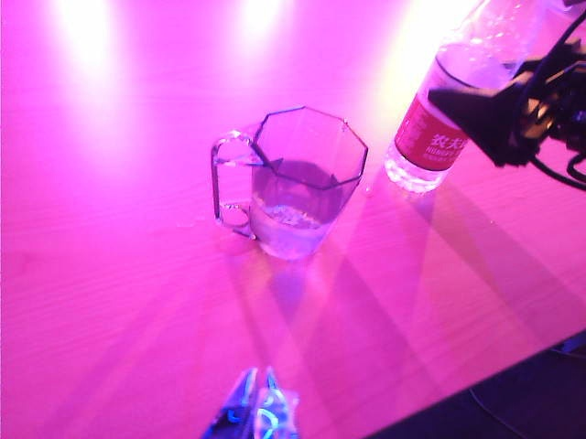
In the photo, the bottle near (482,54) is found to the right of the gripper.
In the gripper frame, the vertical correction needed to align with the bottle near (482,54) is 4 centimetres up.
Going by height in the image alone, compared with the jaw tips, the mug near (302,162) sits higher.
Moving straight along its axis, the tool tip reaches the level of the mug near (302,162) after 25 centimetres.
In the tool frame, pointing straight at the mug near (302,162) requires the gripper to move down.
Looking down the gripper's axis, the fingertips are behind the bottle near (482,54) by 28 centimetres.
